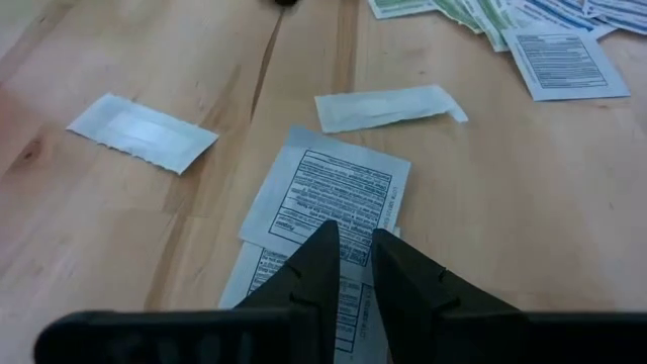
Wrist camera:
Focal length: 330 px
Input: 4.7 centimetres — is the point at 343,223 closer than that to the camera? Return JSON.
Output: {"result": false}
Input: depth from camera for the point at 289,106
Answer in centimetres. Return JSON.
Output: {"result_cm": 14.7}
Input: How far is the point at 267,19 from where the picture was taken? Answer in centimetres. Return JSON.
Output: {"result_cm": 18.5}
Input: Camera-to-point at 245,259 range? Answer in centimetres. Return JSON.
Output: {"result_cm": 10.7}
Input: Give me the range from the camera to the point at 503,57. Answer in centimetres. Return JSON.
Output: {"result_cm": 17.2}
